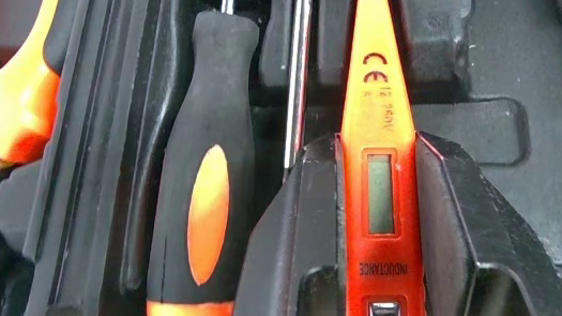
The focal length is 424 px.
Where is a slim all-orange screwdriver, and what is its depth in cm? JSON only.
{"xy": [377, 145], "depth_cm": 9.2}
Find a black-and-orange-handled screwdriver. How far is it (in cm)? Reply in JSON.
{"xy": [203, 219], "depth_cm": 9.7}
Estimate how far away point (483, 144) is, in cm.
11.7
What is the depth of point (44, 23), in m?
0.115
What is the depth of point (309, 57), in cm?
11.6
